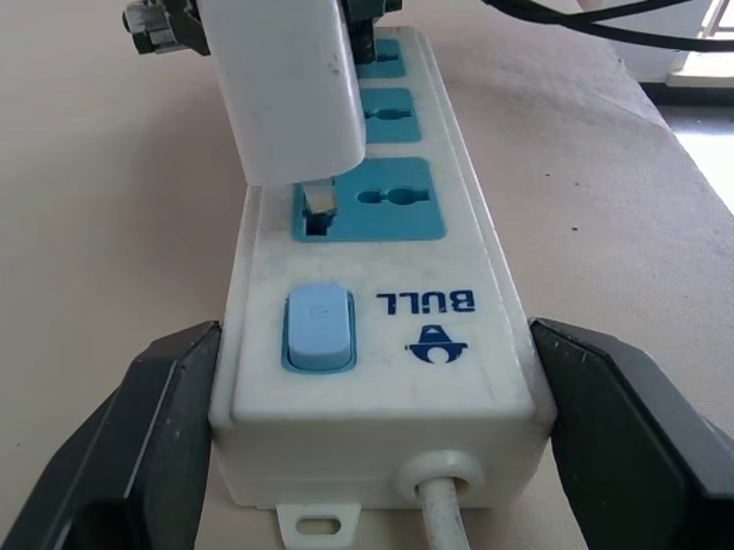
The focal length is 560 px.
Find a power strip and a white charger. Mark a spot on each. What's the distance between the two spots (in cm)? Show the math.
Power strip: at (374, 334), depth ≈ 10.0 cm
White charger: at (287, 66), depth ≈ 9.4 cm
Gap in the image plane ≈ 4.8 cm
Depth gap = 10.0 - 9.4 = 0.6 cm
Straight-line distance = √(gap in the image plane² + depth gap²) = √(4.8² + 0.6²) = 4.8 cm
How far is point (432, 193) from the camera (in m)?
0.13
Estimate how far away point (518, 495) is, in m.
0.10
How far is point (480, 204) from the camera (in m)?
0.13
